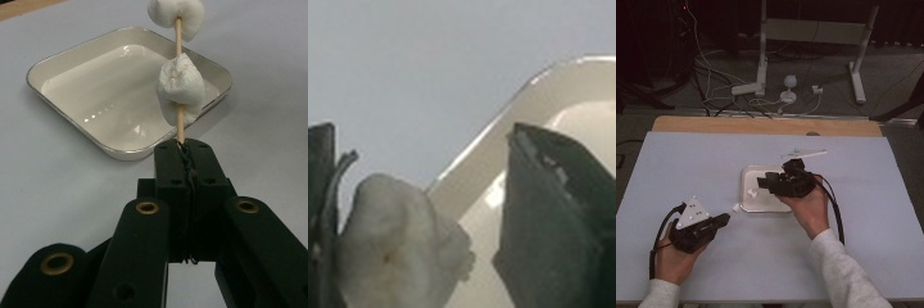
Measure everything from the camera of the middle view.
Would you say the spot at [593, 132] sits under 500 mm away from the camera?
Yes
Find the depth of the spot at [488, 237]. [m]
0.233
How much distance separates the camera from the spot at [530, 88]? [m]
0.245
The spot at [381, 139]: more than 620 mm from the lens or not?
No
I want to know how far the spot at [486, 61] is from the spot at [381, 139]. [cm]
5.6
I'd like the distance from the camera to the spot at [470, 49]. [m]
0.288
